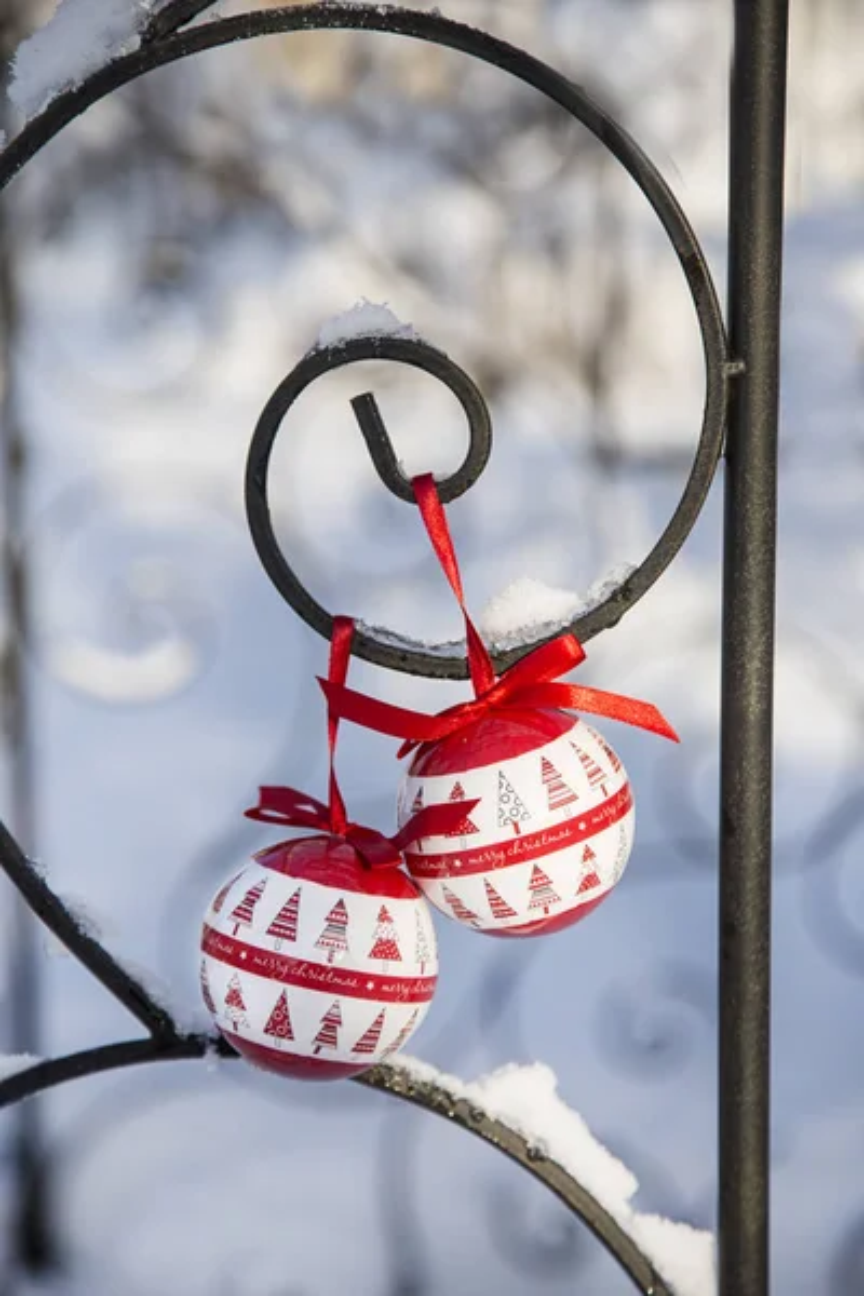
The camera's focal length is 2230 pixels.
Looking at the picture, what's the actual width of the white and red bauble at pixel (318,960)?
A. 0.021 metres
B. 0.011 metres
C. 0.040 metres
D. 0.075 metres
D. 0.075 metres
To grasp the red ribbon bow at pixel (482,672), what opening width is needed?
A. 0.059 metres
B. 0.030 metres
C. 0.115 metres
C. 0.115 metres
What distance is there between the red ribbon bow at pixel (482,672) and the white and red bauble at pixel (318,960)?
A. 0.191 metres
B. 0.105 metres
B. 0.105 metres
